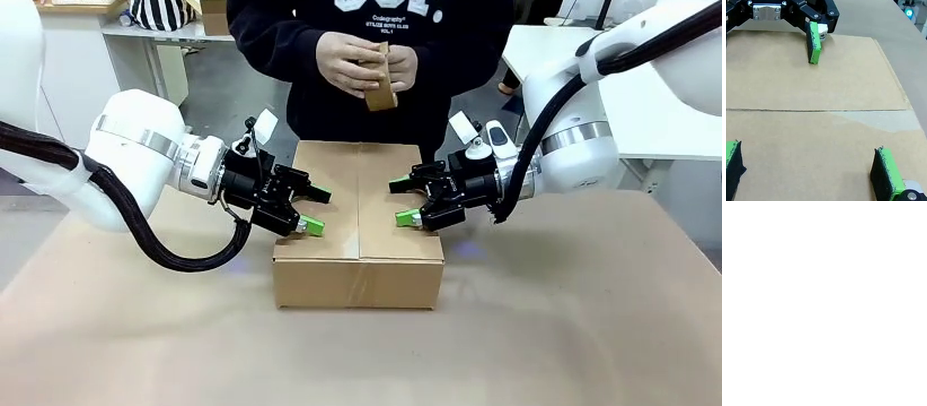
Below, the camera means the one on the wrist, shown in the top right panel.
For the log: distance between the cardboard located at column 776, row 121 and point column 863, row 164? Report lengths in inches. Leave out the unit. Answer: 2.8
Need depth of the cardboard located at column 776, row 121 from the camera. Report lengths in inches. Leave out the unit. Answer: 7.0
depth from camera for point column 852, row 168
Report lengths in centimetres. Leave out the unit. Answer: 14.7
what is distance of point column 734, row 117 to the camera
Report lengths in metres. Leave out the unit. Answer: 0.175
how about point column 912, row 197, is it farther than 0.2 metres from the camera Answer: Nope
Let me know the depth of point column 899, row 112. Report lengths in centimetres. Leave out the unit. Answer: 20.5
